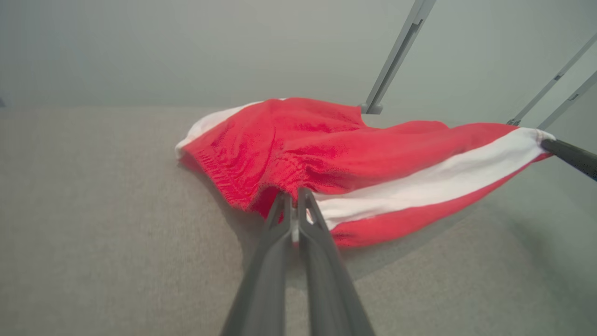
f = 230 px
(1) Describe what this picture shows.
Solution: A robot gripper's dark fingers reach toward a red and white piece of fabric on a plain grey-beige surface, with another dark tool at the right holding up one end of the cloth.
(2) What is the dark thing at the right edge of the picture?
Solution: It looks like the tip of another gripper or tool, holding the end of the cloth.
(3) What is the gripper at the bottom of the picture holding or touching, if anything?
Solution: Its finger tips are at the edge of the red and white fabric and appear to be gripping or touching it.
(4) If I'm looking through this camera, how far away is the point located at (x=223, y=172), in meters?
Solution: Approximately 0.187 m.
